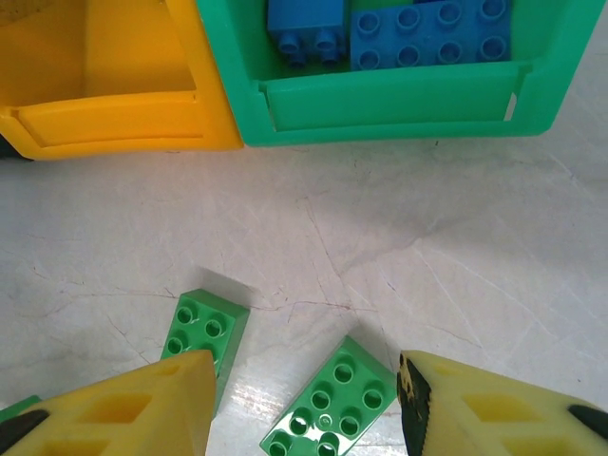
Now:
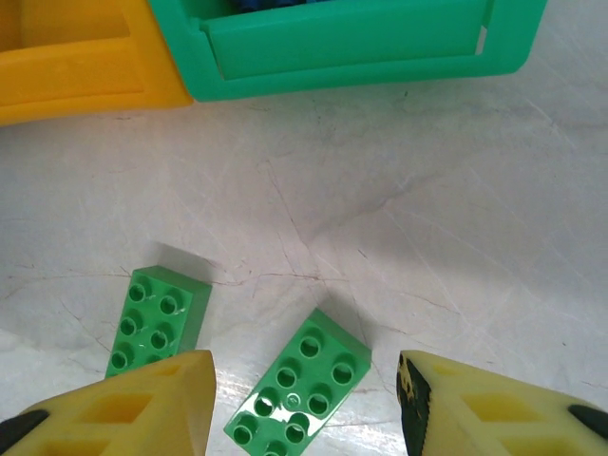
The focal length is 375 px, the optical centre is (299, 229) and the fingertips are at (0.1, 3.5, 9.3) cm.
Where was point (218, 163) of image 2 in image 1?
[260, 198]
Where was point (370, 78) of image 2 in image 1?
[408, 135]
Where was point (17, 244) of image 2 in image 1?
[69, 262]
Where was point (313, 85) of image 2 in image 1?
[355, 138]
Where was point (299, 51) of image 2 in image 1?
[345, 110]
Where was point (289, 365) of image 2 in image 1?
[323, 388]
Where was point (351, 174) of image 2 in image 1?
[383, 213]
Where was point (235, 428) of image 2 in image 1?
[270, 444]
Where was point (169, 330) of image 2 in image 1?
[212, 350]
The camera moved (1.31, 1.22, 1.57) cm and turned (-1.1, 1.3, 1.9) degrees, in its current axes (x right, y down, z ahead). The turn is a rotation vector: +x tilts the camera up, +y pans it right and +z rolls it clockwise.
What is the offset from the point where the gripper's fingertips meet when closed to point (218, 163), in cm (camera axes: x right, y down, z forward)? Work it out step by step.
Same point in image 1: (260, 198)
Lens distortion: small
Corrected for the turn = (260, 198) rotated by (1.1, -1.3, -1.9) degrees = (250, 192)
Disparity in x = 250 - 218 = 32 px
Pixels from centre = 250 - 299 = -49 px
Depth = (focal length * move right - pixels from centre * move ahead) / disparity = (375 * 1.31 - (-49) * 1.57) / 32 = (491.25 - (-76.93)) / 32 = 568.18 / 32 = 17.8 cm
Right of the camera = (x - centre x) * depth / focal length = (218 - 299) * 17.8 / 375 = -3.8 cm
Down from the camera = (y - centre y) * depth / focal length = (163 - 229) * 17.8 / 375 = -3.1 cm
Offset = (right, down, depth) - fingertips = (-3.8, -3.1, 17.8) - (0.1, 3.5, 9.3) = (-3.9, -6.6, 8.5) cm
Between the fingers? no
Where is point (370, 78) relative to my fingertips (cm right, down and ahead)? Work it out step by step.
Same point in image 1: (408, 135)
Lens distortion: small
Corrected for the turn = (408, 135) rotated by (1.1, -1.3, -1.9) degrees = (396, 124)
Disparity in y = 124 - 78 = 46 px
Pixels from centre = 124 - 229 = -105 px
Depth = (focal length * move down - pixels from centre * move ahead) / disparity = (375 * 1.22 - (-105) * 1.57) / 46 = (457.5 - (-164.85)) / 46 = 622.35 / 46 = 13.5 cm
Right of the camera = (x - centre x) * depth / focal length = (370 - 299) * 13.5 / 375 = 2.6 cm
Down from the camera = (y - centre y) * depth / focal length = (78 - 229) * 13.5 / 375 = -5.4 cm
Offset = (right, down, depth) - fingertips = (2.6, -5.4, 13.5) - (0.1, 3.5, 9.3) = (2.5, -8.9, 4.2) cm
Between the fingers? no
